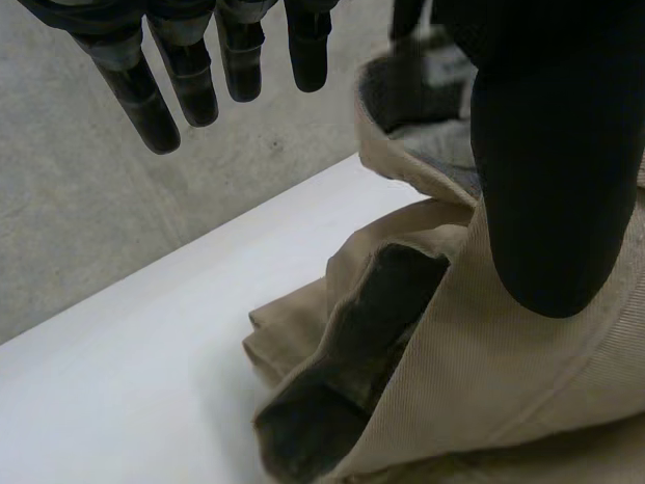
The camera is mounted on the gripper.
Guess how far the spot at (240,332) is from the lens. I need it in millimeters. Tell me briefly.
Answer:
From where the picture was taken, the spot at (240,332) is about 428 millimeters away.
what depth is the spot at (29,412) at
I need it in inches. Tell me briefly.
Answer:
In this image, the depth of the spot at (29,412) is roughly 15.5 inches.
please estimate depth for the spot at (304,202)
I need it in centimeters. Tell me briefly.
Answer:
Looking through the camera, the spot at (304,202) is about 64.6 centimeters away.
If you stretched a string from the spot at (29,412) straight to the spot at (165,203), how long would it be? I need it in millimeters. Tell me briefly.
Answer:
The distance from the spot at (29,412) to the spot at (165,203) is 312 millimeters.
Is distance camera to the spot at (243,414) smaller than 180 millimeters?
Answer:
no
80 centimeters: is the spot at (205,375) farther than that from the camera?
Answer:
no
